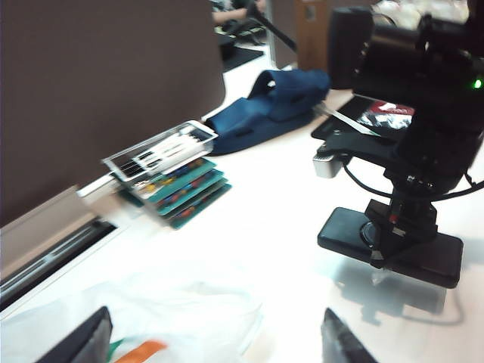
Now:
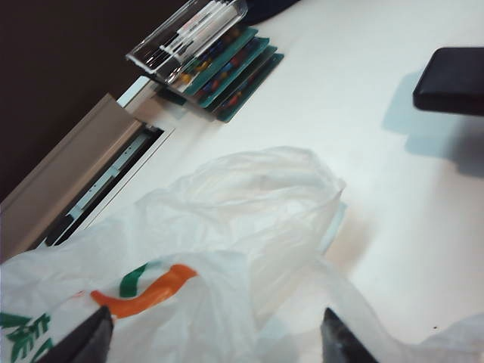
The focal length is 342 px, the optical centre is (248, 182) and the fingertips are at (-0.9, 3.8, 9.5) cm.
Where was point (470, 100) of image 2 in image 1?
[350, 247]
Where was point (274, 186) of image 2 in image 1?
[210, 292]
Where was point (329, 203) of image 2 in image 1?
[251, 312]
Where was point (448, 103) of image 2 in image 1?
[337, 246]
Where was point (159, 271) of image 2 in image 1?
[132, 346]
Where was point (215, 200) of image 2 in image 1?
[160, 297]
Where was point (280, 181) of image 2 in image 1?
[215, 289]
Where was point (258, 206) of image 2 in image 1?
[196, 307]
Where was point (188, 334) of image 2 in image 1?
out of view
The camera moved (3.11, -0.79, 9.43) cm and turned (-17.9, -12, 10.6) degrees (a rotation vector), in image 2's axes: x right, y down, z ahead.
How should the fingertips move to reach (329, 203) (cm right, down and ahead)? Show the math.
Match in image 1: (251, 312)
Lens distortion: small, but there's too little parallax to triangulate reliably
Depth by eye: about 26.4 cm
Right of the camera = (x - centre x) * depth / focal length = (329 - 248) * 26.4 / 342 = 6.3 cm
Down from the camera = (y - centre y) * depth / focal length = (203 - 182) * 26.4 / 342 = 1.6 cm
Offset = (right, down, depth) - fingertips = (6.3, 1.6, 26.4) - (-0.9, 3.8, 9.5) = (7.2, -2.2, 16.9) cm
Between the fingers? no
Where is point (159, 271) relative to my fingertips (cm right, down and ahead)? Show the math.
Match in image 1: (132, 346)
Lens distortion: small
Without the rotation = (132, 346) rotated by (17.9, 12, -10.6) degrees = (233, 235)
Disparity in x = 233 - 159 = 74 px
Pixels from centre = 233 - 248 = -15 px
Depth = (focal length * move right - pixels from centre * move ahead) / disparity = (342 * 3.11 - (-15) * 9.43) / 74 = (1063.62 - (-141.45)) / 74 = 1205.07 / 74 = 16.3 cm
Right of the camera = (x - centre x) * depth / focal length = (159 - 248) * 16.3 / 342 = -4.2 cm
Down from the camera = (y - centre y) * depth / focal length = (271 - 182) * 16.3 / 342 = 4.2 cm
Offset = (right, down, depth) - fingertips = (-4.2, 4.2, 16.3) - (-0.9, 3.8, 9.5) = (-3.3, 0.4, 6.8) cm
Between the fingers? no
